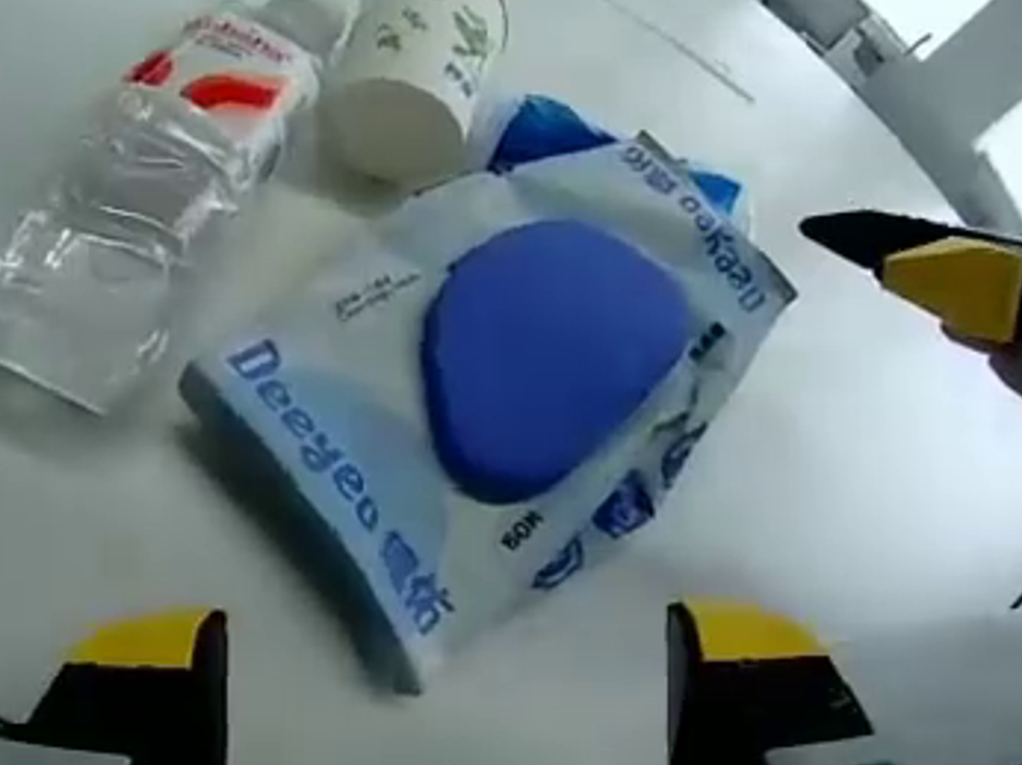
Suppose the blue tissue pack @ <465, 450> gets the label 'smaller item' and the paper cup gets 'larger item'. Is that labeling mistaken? yes
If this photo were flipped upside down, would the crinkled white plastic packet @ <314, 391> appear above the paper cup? yes
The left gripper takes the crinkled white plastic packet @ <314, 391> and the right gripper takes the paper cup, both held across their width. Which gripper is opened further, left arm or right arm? left arm
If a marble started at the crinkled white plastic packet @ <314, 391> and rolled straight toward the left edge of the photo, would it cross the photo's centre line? no
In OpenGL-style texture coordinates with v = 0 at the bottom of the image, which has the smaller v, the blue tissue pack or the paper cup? the blue tissue pack
